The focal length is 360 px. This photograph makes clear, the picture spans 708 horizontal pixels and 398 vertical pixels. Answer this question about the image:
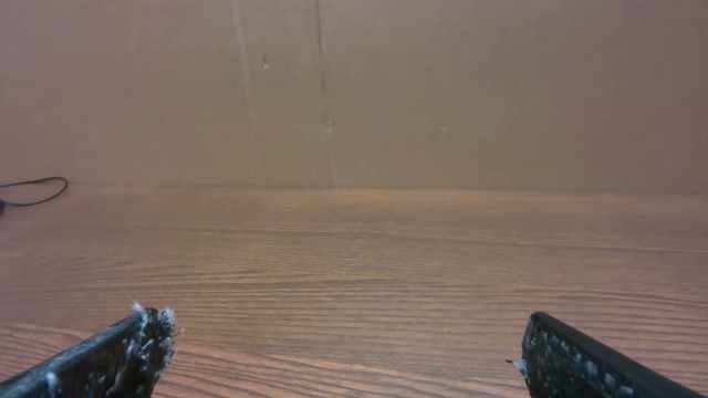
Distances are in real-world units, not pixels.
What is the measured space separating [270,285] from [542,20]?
1.674 ft

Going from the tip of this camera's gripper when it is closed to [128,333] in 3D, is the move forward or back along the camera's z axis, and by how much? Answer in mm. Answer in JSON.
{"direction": "back", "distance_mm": 17}

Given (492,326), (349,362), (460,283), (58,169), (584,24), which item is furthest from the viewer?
(58,169)

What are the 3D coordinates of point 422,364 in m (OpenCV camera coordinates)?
(0.060, 0.141, 0.303)

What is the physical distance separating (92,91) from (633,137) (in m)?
0.94

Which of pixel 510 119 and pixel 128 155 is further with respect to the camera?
pixel 128 155

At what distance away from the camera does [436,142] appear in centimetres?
59.6

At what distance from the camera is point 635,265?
400 millimetres

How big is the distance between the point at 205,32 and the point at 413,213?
1.499 ft

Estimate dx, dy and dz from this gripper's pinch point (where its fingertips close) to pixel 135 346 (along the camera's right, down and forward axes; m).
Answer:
(-0.046, -0.002, -0.018)

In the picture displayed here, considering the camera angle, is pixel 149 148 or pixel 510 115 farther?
pixel 149 148

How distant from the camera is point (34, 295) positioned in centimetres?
42.7

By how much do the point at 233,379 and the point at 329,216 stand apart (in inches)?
11.68

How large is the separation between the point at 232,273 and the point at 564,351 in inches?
16.35

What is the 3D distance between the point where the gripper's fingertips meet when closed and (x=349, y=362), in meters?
0.24

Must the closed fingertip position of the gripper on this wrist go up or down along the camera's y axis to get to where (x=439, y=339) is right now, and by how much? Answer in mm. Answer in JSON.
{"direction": "down", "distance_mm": 95}

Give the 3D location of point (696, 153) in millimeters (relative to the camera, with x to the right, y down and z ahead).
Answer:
(513, -66, 528)

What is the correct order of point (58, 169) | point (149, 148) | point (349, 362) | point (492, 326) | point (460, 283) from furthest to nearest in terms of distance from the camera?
point (58, 169)
point (149, 148)
point (460, 283)
point (492, 326)
point (349, 362)

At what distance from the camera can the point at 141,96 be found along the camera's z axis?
669 mm

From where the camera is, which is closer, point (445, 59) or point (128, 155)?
point (445, 59)

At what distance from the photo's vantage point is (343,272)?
0.43m

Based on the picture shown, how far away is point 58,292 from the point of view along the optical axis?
0.43m

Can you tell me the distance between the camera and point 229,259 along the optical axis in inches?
18.50

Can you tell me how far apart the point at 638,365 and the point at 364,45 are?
0.56 metres

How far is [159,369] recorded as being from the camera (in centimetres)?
8.7

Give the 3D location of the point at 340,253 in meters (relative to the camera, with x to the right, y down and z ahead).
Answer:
(-0.014, 0.073, 0.466)

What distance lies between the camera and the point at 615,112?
0.53 meters
